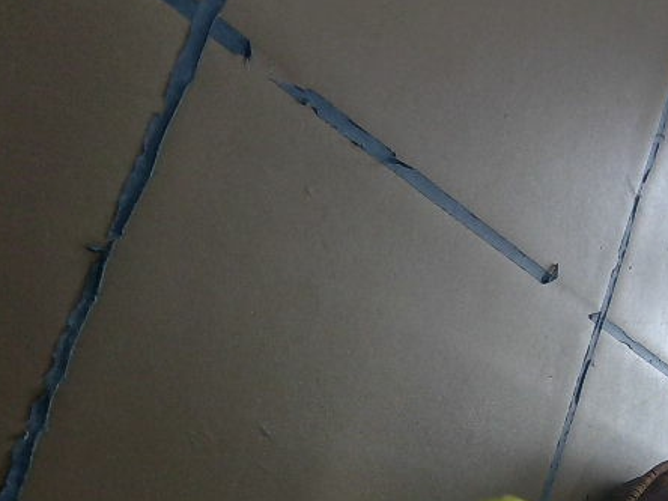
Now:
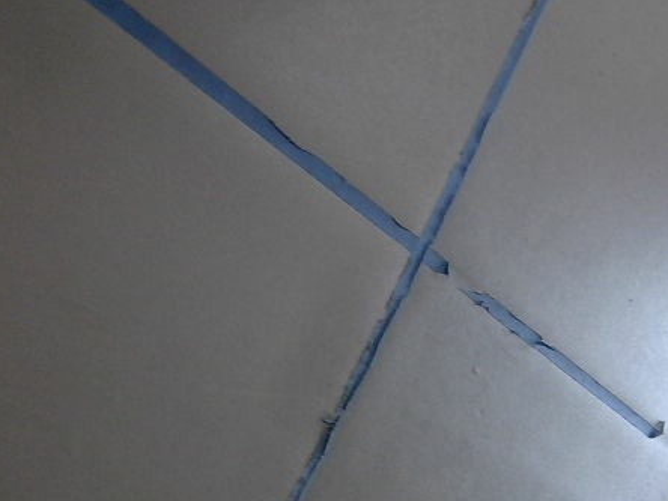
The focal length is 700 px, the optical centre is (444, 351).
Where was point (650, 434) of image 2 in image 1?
[543, 278]
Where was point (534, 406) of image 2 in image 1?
[395, 241]
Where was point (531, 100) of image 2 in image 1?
out of view
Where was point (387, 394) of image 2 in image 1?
[183, 217]
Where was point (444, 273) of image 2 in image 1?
[245, 55]
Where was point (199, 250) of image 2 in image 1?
out of view
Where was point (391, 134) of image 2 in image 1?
out of view
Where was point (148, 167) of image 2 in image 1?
out of view
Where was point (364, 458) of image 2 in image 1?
[161, 299]
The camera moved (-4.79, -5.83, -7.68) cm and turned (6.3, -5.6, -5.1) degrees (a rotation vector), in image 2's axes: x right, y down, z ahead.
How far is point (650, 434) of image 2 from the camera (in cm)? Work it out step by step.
Match in image 1: (543, 278)
Lens distortion: small
With the camera's turn undone = (543, 278) rotated by (-6.3, 5.6, 5.1) degrees = (616, 367)
Parallax in y = 367 - 434 = -67 px
Pixels from centre = 367 - 351 = 16 px
Depth = (focal length * move down - pixels from centre * move ahead) / parallax = (700 * (-5.83) - 16 * (-7.68)) / (-67) = (-4081 - (-122.88)) / (-67) = -3958.12 / (-67) = 59.1 cm
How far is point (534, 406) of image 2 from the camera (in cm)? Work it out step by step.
Match in image 1: (395, 241)
Lens distortion: small
With the camera's turn undone = (395, 241) rotated by (-6.3, 5.6, 5.1) degrees = (470, 318)
Parallax in y = 318 - 406 = -88 px
Pixels from centre = 318 - 351 = -33 px
Depth = (focal length * move down - pixels from centre * move ahead) / parallax = (700 * (-5.83) - (-33) * (-7.68)) / (-88) = (-4081 - 253.44) / (-88) = -4334.44 / (-88) = 49.3 cm
